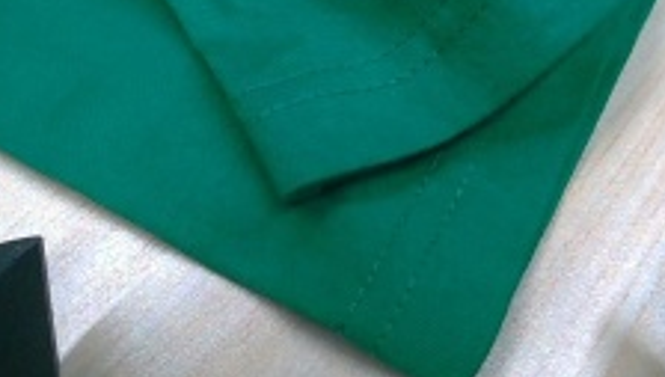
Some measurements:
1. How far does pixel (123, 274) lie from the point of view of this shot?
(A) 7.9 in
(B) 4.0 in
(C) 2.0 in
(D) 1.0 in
B
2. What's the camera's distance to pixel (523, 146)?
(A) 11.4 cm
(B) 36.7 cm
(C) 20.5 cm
A
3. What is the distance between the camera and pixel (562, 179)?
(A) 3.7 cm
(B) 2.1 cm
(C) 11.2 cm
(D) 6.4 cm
C
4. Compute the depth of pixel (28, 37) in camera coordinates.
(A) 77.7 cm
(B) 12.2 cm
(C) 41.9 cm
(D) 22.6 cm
B
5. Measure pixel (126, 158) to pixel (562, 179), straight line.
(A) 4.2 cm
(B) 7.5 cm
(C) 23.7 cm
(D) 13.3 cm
B
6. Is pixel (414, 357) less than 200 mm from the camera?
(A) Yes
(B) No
A
